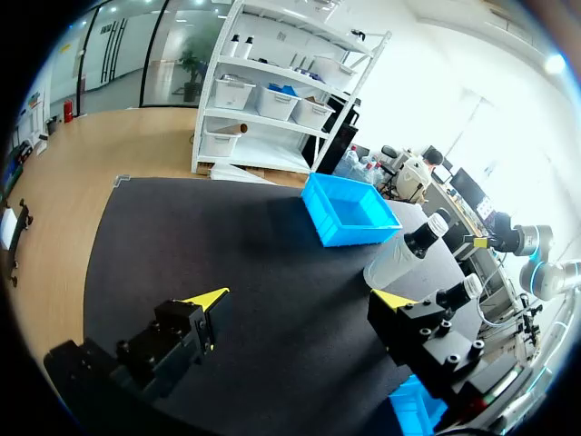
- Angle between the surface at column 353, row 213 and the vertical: 88°
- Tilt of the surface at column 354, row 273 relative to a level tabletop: 0°
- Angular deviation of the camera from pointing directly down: 49°
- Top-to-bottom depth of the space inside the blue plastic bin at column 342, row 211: 0.07m
